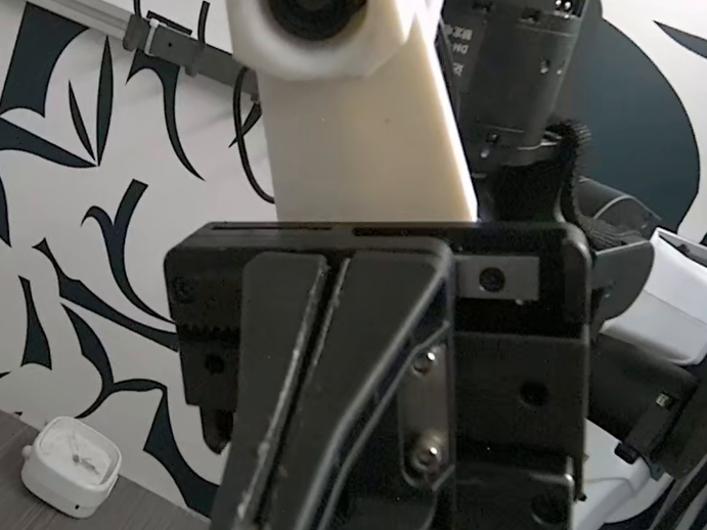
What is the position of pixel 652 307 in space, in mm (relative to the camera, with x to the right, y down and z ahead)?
(148, 19, 389)

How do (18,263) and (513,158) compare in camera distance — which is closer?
(513,158)

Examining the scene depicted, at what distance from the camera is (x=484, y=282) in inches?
6.68

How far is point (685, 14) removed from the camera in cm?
70.9

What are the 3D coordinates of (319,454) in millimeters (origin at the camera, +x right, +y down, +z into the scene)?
(-6, 29, 116)

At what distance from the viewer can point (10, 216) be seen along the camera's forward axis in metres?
0.78

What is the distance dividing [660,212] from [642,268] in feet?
1.56

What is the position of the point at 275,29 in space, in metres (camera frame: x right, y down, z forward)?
(-0.017, -0.045, 0.138)

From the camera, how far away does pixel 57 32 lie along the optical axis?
0.74m

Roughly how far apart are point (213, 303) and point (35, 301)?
0.73m

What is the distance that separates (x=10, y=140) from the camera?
0.77 meters

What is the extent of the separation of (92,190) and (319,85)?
69.0 cm

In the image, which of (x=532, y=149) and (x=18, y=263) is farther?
(x=18, y=263)

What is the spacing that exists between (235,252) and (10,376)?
785mm

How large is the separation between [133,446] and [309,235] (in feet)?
2.42

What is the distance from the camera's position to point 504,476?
0.17m

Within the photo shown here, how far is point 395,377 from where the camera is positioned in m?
0.13

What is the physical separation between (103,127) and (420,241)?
2.242ft

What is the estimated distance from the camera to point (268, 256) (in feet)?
0.52

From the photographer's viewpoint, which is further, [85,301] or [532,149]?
[85,301]

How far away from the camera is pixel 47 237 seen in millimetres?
786
